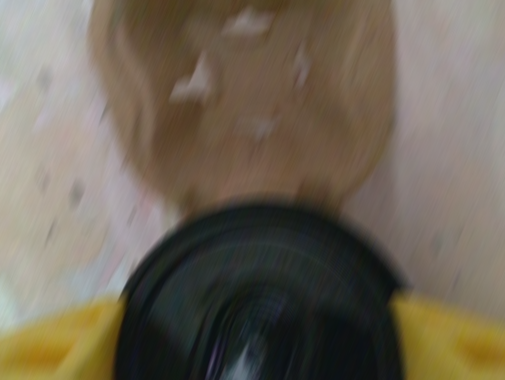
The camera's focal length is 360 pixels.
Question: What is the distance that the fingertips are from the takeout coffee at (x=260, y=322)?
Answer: 10 mm in a straight line.

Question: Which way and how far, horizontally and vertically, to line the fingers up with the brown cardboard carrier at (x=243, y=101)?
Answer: 7 mm left and 38 mm up.

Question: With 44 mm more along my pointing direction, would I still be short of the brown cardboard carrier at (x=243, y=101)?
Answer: yes

